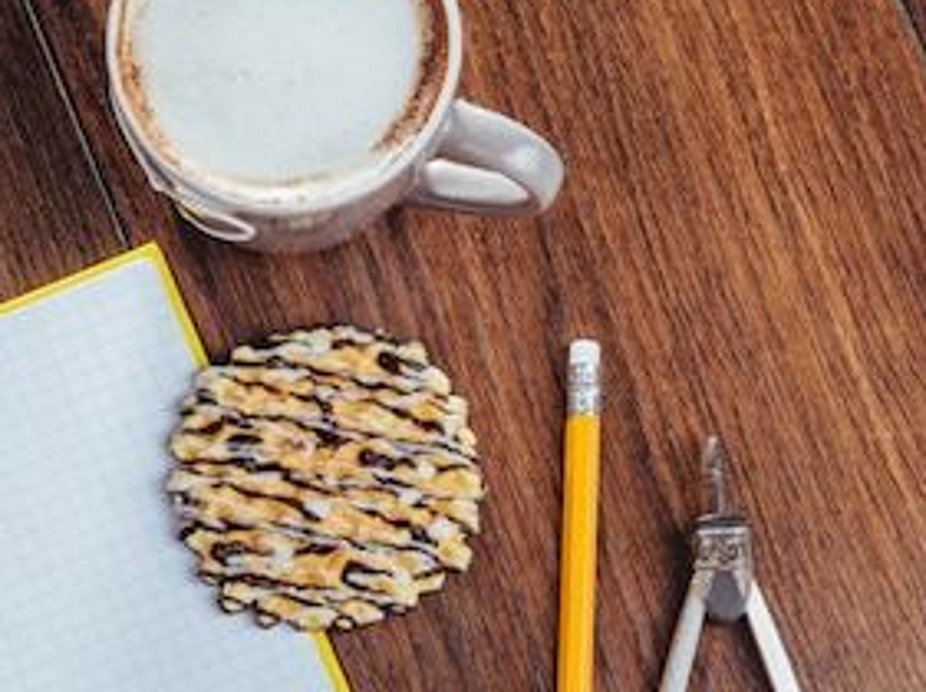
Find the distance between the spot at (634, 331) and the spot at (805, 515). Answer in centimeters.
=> 6.0 cm.
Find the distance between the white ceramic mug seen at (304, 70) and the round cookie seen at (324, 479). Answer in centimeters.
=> 9.7 cm.
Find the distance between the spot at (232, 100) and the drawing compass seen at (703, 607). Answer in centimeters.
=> 16.1 cm.
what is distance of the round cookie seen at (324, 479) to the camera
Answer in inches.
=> 25.8 in.
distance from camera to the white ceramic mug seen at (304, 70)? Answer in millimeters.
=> 614 mm.
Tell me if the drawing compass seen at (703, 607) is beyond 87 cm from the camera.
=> No.
